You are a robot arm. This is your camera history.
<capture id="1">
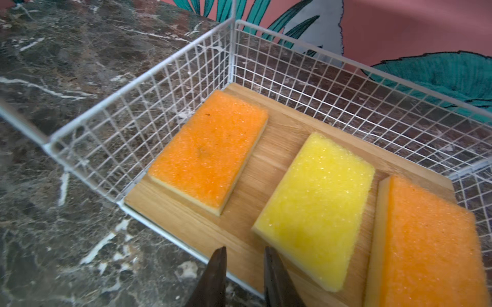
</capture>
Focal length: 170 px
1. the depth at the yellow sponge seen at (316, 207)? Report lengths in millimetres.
140
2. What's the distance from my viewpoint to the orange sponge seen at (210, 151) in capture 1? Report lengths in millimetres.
159
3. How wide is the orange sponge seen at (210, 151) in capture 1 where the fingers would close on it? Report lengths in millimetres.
69
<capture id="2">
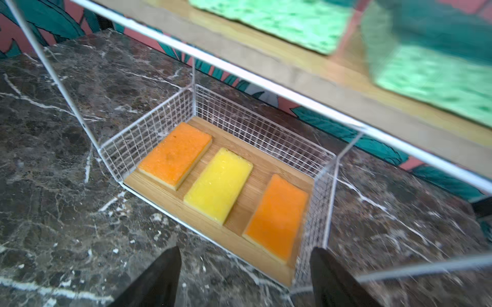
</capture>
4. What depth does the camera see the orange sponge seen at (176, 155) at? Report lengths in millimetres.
299
